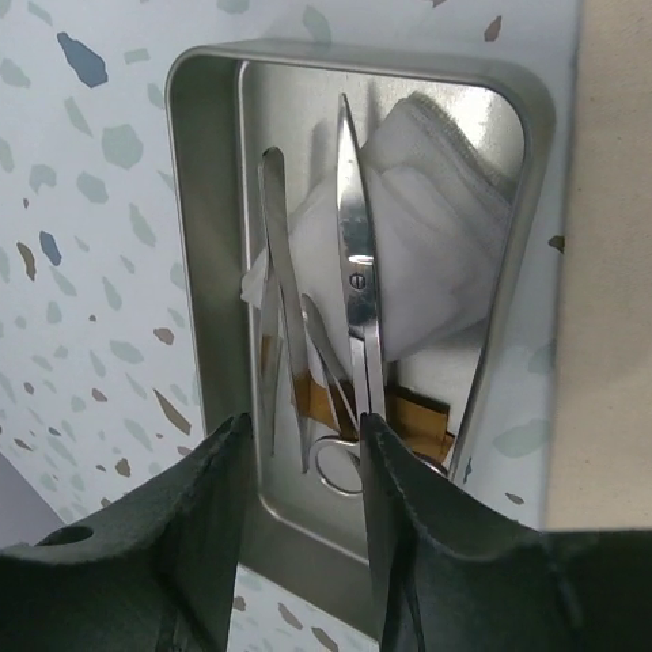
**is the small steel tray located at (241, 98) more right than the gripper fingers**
no

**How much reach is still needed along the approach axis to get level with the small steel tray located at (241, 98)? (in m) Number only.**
0.068

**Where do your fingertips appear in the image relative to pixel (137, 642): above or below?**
above

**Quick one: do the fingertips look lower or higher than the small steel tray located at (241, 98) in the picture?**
lower

